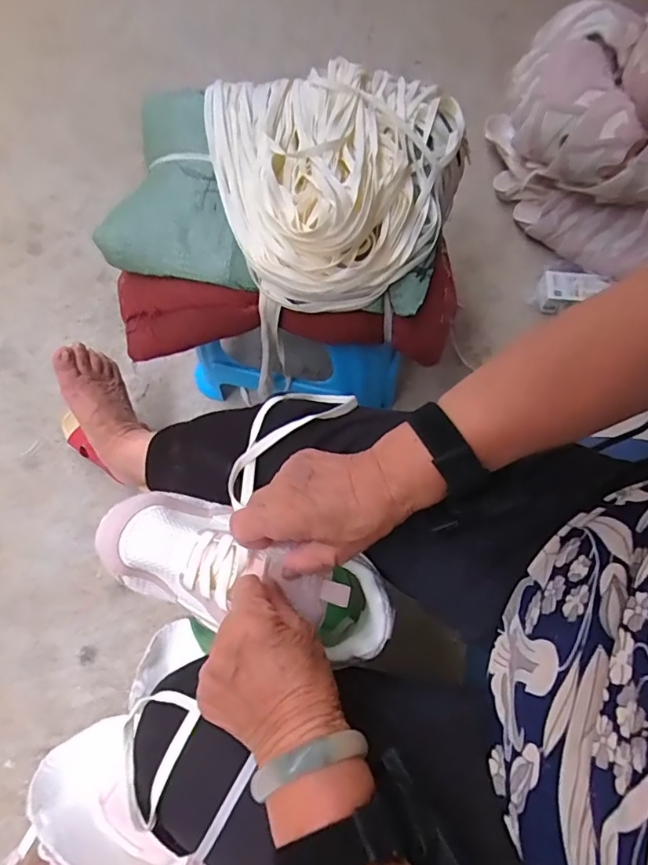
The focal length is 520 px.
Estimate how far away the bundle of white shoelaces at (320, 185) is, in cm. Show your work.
Edge pixels: (210, 152), (468, 152)
Physical size ≈ 26.4 cm
Size in the image = 468 − 210 = 258 px
Depth = focal length × physical size / size in the image = 520 × 26.4 / 258 = 53.2 cm
